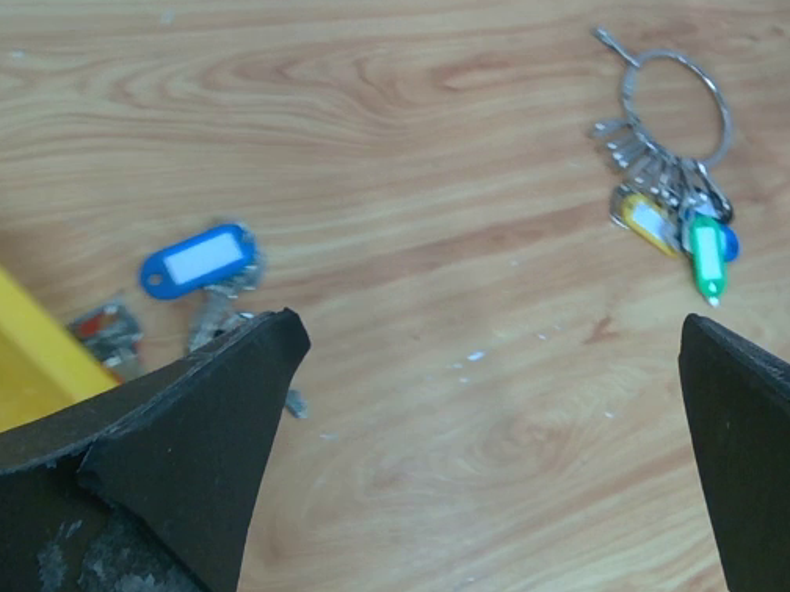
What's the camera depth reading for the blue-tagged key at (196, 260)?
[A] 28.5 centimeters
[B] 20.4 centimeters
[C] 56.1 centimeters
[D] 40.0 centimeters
A

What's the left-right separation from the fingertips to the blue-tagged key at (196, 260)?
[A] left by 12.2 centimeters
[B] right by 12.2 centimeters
A

